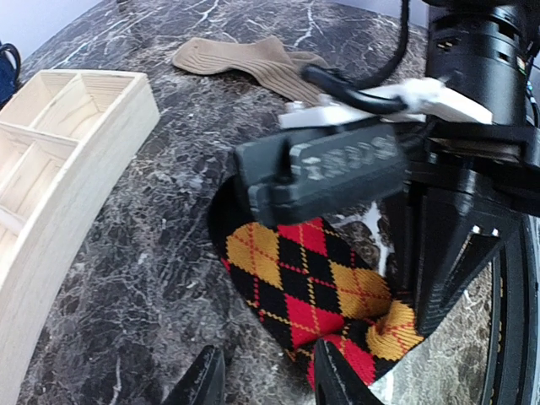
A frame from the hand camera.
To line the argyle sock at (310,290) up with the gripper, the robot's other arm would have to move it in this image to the left.
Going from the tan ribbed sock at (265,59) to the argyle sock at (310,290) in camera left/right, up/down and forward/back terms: 26 mm to the right, 210 mm down and 119 mm back.
